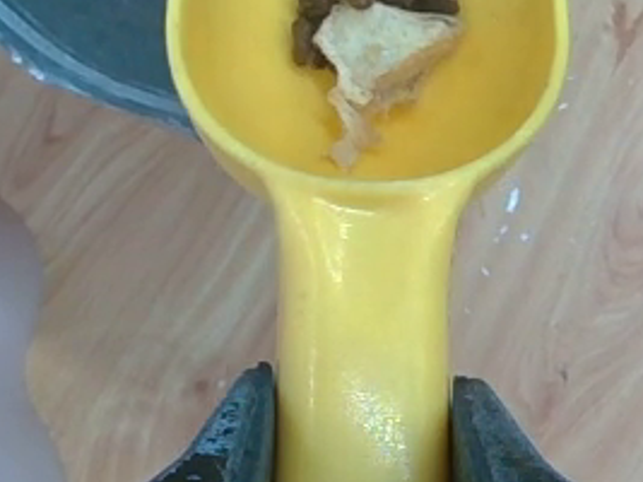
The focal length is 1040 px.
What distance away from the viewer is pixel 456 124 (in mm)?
167

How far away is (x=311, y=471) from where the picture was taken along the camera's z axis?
12.3cm

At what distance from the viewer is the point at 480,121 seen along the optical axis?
16.2cm

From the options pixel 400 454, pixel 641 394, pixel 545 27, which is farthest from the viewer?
pixel 641 394

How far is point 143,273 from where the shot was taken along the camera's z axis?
37.3cm

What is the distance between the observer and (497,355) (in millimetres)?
347

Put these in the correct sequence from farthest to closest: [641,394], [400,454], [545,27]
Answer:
[641,394] → [545,27] → [400,454]

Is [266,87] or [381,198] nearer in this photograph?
[381,198]

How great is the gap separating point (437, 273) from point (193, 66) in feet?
0.16

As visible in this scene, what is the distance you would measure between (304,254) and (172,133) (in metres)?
0.26

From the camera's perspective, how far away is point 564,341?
0.34 m

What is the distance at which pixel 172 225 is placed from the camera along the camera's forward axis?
1.233ft

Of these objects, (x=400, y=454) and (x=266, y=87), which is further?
(x=266, y=87)

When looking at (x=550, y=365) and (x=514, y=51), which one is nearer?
(x=514, y=51)

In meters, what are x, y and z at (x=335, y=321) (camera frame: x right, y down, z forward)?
(0.002, 0.010, 0.130)

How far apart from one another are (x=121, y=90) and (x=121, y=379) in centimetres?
18.2

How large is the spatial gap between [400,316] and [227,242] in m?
0.24

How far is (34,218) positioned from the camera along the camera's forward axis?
0.39 m

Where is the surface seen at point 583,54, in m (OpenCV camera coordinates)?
(0.093, -0.066, 0.367)

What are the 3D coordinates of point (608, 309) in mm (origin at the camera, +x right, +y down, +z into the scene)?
(97, 23, 345)

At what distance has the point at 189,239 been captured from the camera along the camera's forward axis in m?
0.37

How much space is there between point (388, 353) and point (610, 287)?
23.6 cm

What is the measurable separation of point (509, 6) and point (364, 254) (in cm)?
5.7
